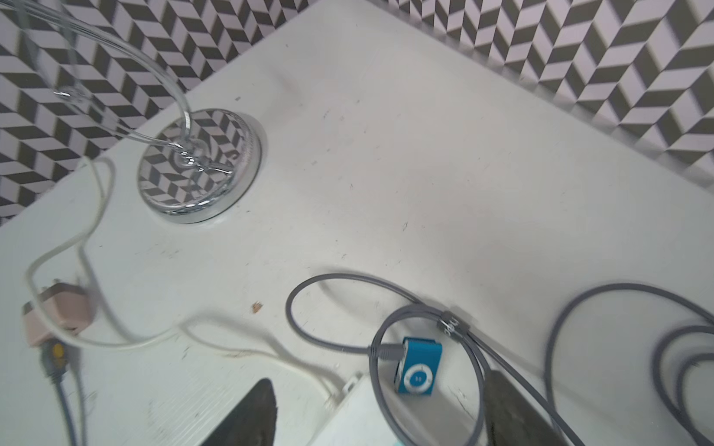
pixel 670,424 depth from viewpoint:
20.9 cm
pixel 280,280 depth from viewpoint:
29.3 cm
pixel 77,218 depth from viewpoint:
36.5 cm
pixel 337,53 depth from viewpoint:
44.1 cm
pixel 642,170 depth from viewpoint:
30.0 cm
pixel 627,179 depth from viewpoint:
30.1 cm
